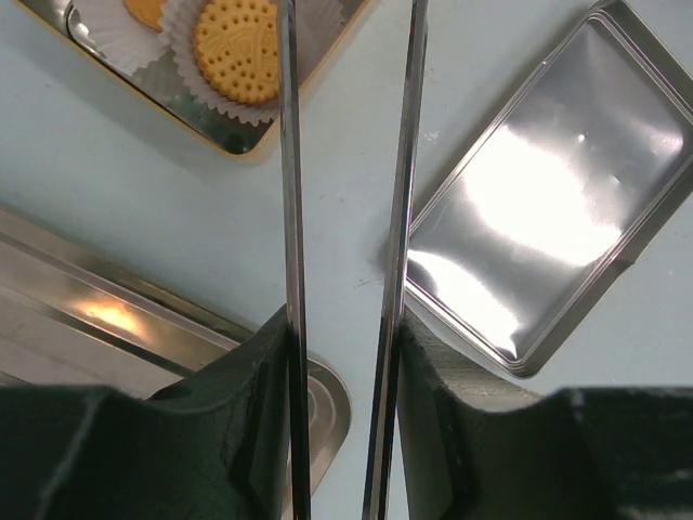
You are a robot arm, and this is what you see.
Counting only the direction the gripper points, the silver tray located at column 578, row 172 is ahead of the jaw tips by 11.8 centimetres.
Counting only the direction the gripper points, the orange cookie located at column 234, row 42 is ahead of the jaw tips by 12.0 centimetres.
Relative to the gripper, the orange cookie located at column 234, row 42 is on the left.
